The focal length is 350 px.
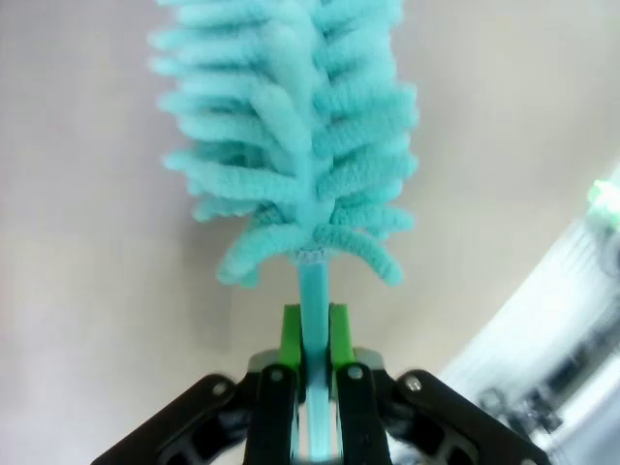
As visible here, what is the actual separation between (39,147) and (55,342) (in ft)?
0.47

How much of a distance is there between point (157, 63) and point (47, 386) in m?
0.27

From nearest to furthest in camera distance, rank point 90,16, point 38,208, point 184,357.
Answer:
1. point 90,16
2. point 38,208
3. point 184,357

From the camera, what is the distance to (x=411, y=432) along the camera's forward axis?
9.7 centimetres

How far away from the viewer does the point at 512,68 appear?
172 millimetres

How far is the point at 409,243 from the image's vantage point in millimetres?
213

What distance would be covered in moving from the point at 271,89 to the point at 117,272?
0.484 ft

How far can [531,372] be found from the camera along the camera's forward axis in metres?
0.57

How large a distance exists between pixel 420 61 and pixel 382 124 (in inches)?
3.11

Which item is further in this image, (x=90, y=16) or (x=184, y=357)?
(x=184, y=357)

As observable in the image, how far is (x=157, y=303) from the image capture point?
0.20 m

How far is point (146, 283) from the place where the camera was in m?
0.20

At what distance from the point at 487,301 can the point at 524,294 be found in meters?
0.29

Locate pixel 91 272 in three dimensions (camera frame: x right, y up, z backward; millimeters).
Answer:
(-133, -21, -185)

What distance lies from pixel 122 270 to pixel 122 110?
9.3cm

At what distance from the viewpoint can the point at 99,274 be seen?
0.612 feet

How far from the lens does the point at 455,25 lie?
6.19 inches

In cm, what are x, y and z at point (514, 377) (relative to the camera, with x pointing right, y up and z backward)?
(39.5, -26.9, -56.5)

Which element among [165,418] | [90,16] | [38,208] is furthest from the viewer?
[38,208]

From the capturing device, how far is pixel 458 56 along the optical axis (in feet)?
0.54

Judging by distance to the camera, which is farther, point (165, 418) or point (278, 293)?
point (278, 293)

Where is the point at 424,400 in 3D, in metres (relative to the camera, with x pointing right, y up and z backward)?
(0.034, -0.049, -0.095)

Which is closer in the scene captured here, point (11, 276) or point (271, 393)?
point (271, 393)
